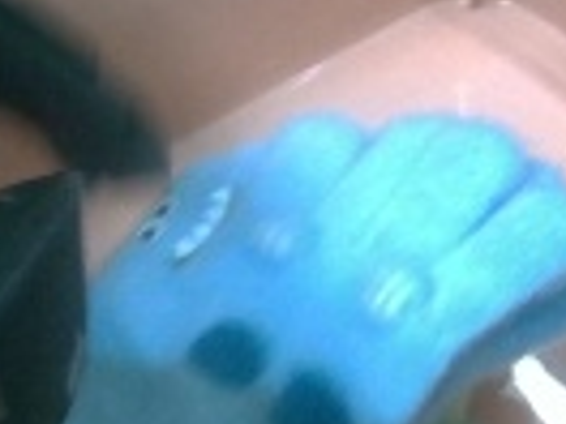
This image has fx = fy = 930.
Operator: Tell me the distance between the point at x=83, y=70 and the point at x=233, y=310.
a: 0.05 m b: 0.11 m c: 0.08 m d: 0.04 m
Robot: a
Operator: Tell me the distance between the point at x=495, y=126 and the point at x=75, y=23.
a: 0.13 m b: 0.07 m
Robot: a
Operator: Tell me the distance between the point at x=229, y=143 and the point at x=323, y=44.
a: 0.07 m b: 0.03 m c: 0.05 m
Robot: c
Operator: The point at x=323, y=44: more than 0.63 m from the lens or not?
a: Yes b: No
Robot: b
Operator: If I'm looking through this camera, how far away is the point at x=233, y=310?
a: 0.55 m b: 0.31 m c: 0.17 m
Robot: c
Operator: Is the separation between the point at x=495, y=126 and the camera under 0.14 m?
a: No b: Yes
Robot: a
Operator: Which one's nearer, the point at x=83, y=70 or the point at x=340, y=271?
a: the point at x=340, y=271 b: the point at x=83, y=70
Robot: b
